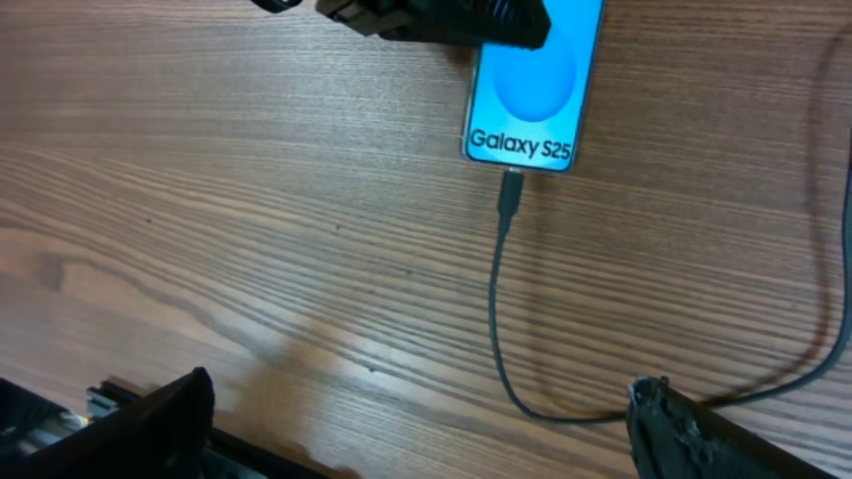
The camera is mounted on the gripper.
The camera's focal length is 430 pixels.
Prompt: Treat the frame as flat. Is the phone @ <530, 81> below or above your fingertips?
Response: In the frame, the phone @ <530, 81> is above the fingertips.

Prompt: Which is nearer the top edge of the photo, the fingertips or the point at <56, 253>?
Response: The point at <56, 253> is nearer the top of the photo than the fingertips.

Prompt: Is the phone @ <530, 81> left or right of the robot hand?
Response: Should be right.

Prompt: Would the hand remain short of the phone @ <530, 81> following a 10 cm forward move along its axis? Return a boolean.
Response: True

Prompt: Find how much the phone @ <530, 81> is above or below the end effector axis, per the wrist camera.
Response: 5.2 cm up.

